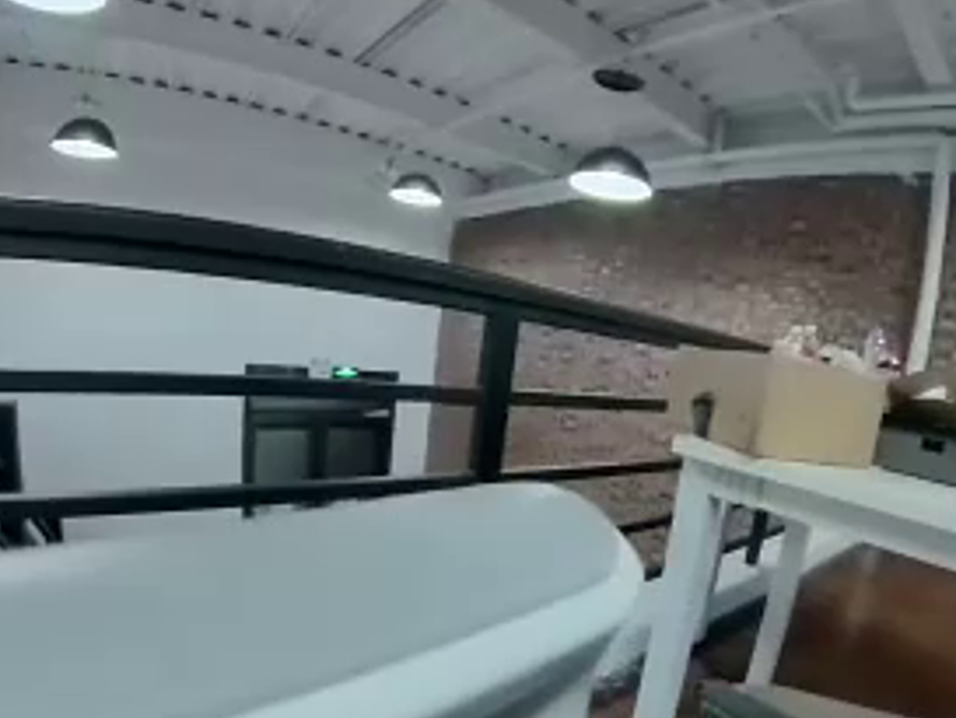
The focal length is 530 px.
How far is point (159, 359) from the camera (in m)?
4.485
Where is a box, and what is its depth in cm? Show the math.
Location: (782, 408)
Endpoints: (770, 457), (781, 356)
Apparent size = sqrt((781 - 770)^2 + (457 - 356)^2) = 102 px
Real size: about 13.2 cm
Distance = focal length * real size / apparent size = 530 * 13.2 / 102 = 68.6 cm
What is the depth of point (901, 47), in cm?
236.6
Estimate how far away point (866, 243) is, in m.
3.151
